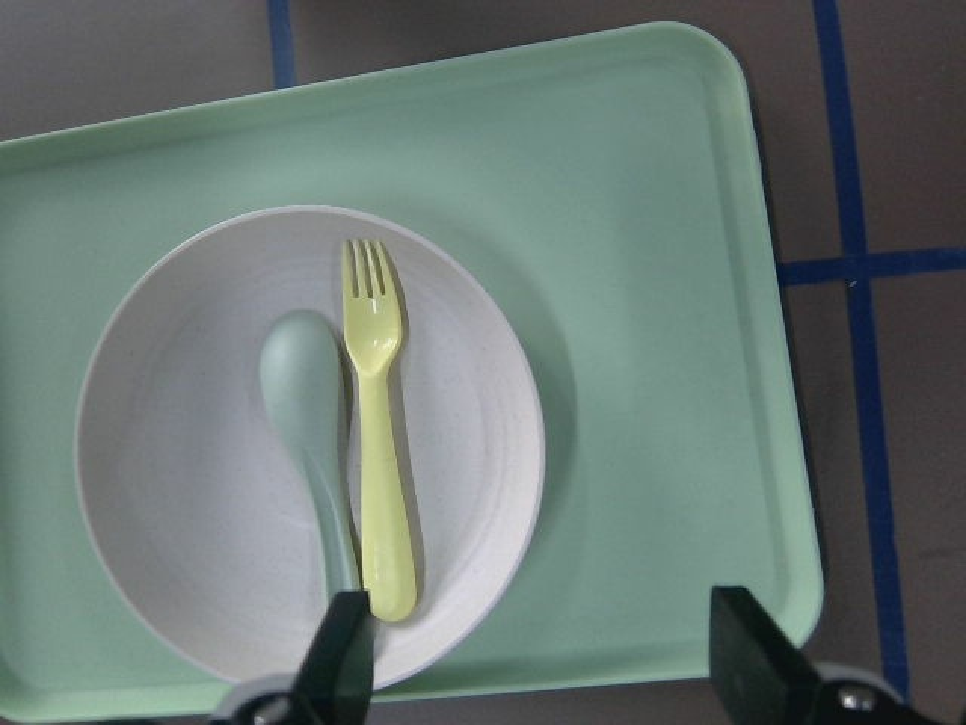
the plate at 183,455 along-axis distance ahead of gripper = 150 millimetres.
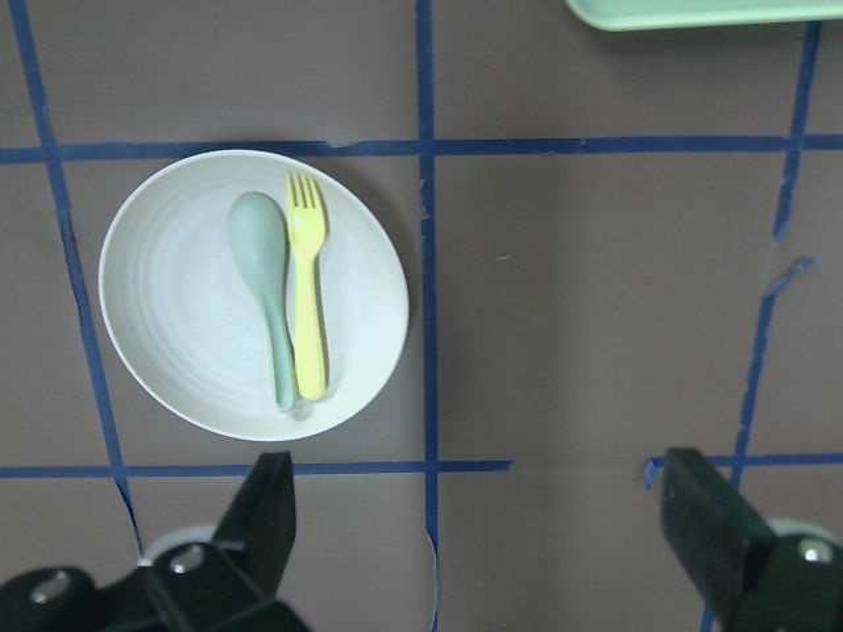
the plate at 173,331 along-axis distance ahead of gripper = 264 millimetres.
